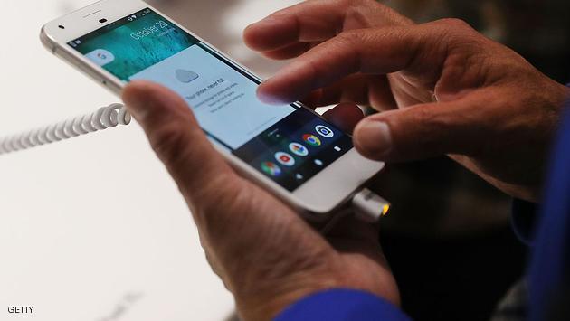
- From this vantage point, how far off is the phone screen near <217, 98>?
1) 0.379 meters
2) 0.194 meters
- 1)
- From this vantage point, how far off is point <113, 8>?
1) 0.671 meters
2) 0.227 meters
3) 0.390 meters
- 3)
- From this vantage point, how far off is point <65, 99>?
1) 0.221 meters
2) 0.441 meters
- 2)
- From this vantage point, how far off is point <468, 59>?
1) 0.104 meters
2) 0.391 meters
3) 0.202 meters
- 2)
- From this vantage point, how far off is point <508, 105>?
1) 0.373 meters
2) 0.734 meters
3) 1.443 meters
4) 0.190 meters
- 1)
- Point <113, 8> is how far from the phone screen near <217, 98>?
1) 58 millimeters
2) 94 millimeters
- 1)
